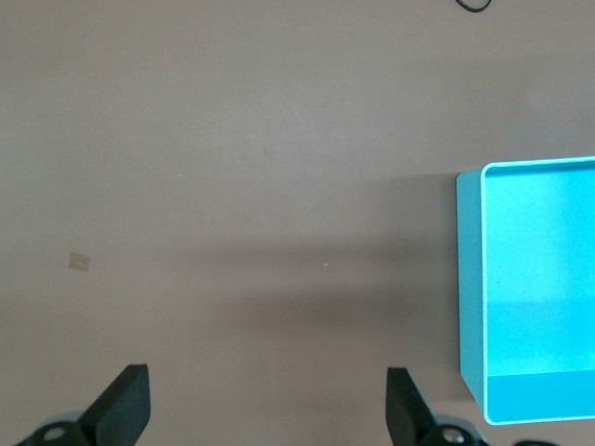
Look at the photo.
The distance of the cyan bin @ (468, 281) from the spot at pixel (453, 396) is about 185 millimetres.
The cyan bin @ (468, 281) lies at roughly 534 millimetres from the camera.
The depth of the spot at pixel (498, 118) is 548 millimetres.
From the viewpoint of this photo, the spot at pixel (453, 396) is 586 millimetres away.
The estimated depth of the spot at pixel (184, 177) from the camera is 558 millimetres.
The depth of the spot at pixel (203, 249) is 567 millimetres.
